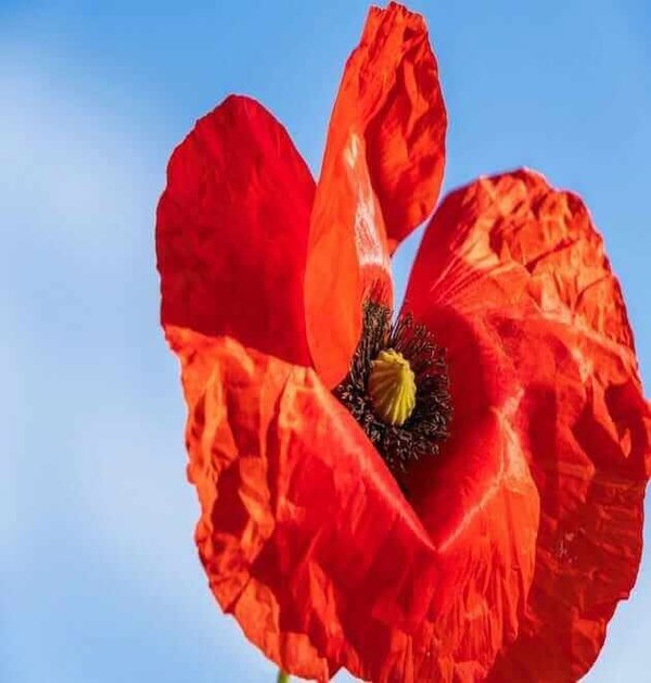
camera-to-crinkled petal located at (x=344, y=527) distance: 21.8 cm
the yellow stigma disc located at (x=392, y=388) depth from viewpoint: 24.0 cm
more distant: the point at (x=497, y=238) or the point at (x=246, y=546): The point at (x=497, y=238)
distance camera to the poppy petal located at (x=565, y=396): 24.8 cm
